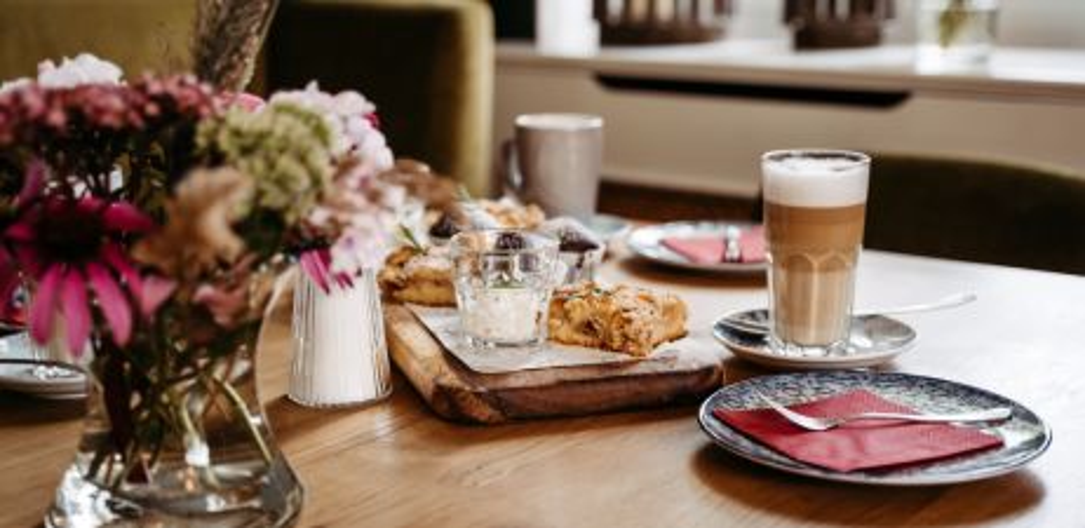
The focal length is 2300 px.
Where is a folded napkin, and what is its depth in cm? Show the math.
Location: (858, 435)
Endpoints: (712, 411), (1001, 444)
Size in the image = √((1001 − 712)² + (444 − 411)²) = 291 px
Real size ≈ 17.4 cm
Depth = focal length × real size ÷ size in the image = 2300 × 17.4 ÷ 291 = 137.5 cm
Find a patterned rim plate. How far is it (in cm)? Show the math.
Location: (895, 390)
Endpoints: (703, 409), (1050, 442)
Size in the image = √((1050 − 703)² + (442 − 409)²) = 349 px
Real size ≈ 22.0 cm
Depth = focal length × real size ÷ size in the image = 2300 × 22.0 ÷ 349 = 145.0 cm
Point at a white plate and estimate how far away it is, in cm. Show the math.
Location: (858, 353)
Endpoints: (722, 343), (914, 341)
Size in the image = √((914 − 722)² + (343 − 341)²) = 192 px
Real size ≈ 13.5 cm
Depth = focal length × real size ÷ size in the image = 2300 × 13.5 ÷ 192 = 161.7 cm
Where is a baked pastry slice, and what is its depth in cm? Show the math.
Location: (616, 317)
Endpoints: (550, 315), (684, 322)
Size in the image = √((684 − 550)² + (322 − 315)²) = 134 px
Real size ≈ 8.9 cm
Depth = focal length × real size ÷ size in the image = 2300 × 8.9 ÷ 134 = 152.8 cm
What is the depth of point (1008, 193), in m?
2.066
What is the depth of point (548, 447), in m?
1.416
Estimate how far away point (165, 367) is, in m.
1.230
